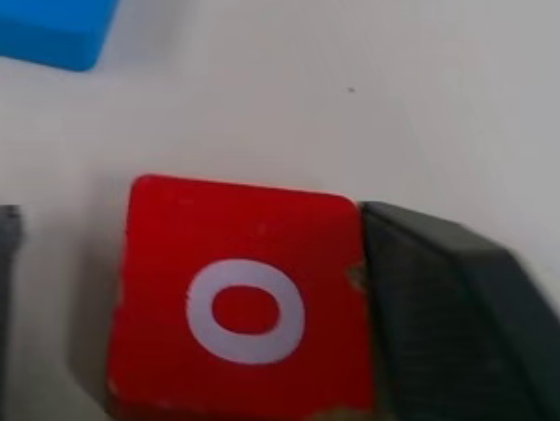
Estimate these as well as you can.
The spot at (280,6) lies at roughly 5.2 inches from the camera.
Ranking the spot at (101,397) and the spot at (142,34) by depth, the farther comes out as the spot at (142,34).
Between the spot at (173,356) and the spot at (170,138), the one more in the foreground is the spot at (173,356).
